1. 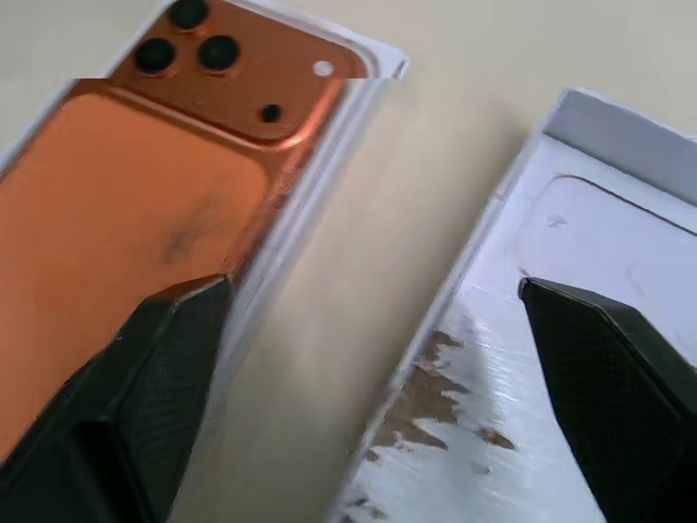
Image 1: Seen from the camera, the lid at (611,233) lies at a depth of 13.2 cm.
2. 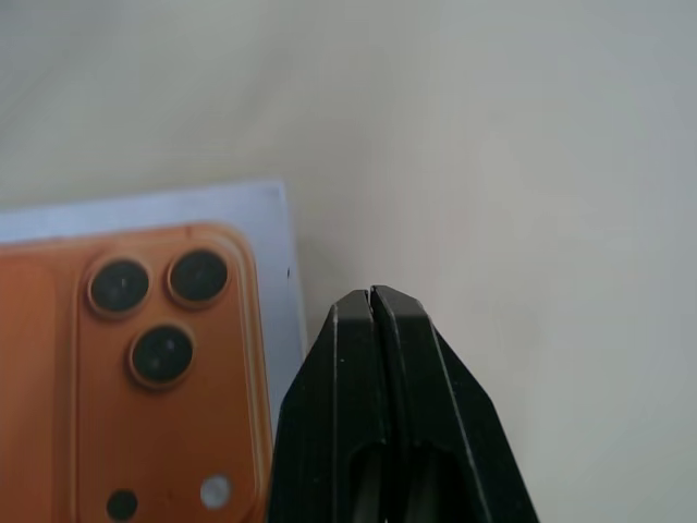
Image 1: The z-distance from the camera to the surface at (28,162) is 12.4 cm.
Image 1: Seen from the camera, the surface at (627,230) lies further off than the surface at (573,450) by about 5.3 cm.
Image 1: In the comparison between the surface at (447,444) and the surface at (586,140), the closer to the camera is the surface at (447,444).
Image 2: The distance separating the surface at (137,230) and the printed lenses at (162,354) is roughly 4.0 cm.
